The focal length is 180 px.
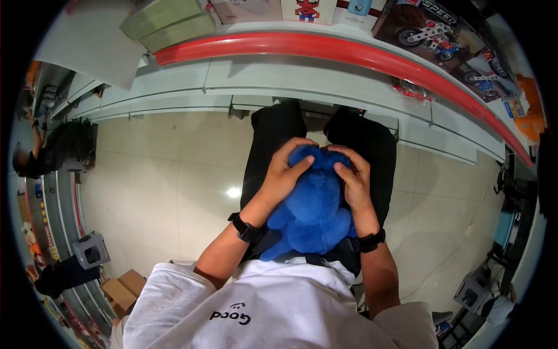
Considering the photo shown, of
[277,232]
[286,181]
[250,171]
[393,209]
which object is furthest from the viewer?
[393,209]

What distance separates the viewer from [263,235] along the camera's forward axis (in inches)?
14.05

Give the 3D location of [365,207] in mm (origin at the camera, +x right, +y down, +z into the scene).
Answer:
(169, 66, 319)

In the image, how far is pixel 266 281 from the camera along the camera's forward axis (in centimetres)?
31.6

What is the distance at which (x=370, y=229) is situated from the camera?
320mm

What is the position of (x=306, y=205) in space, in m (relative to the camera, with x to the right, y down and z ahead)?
(0.049, 0.056, 0.318)

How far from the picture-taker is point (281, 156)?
31.3cm

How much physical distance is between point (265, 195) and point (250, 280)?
7.41 inches

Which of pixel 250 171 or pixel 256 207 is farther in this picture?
pixel 250 171

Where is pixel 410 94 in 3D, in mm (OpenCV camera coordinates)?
(449, -271, 442)

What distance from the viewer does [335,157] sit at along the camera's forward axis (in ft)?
1.025

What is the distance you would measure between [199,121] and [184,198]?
52.3cm

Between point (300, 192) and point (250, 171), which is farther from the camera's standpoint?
point (250, 171)

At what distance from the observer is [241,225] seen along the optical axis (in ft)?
1.079

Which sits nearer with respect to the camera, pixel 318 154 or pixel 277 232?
pixel 318 154

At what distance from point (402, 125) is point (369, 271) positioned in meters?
0.771

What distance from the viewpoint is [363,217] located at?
1.063ft

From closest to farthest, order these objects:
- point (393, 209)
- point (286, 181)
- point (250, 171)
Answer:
point (286, 181), point (250, 171), point (393, 209)

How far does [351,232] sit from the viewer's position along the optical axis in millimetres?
369

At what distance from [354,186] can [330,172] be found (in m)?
0.054

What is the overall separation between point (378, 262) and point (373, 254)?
0.084 feet

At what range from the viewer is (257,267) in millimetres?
376

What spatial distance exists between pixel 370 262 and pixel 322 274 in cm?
10.8
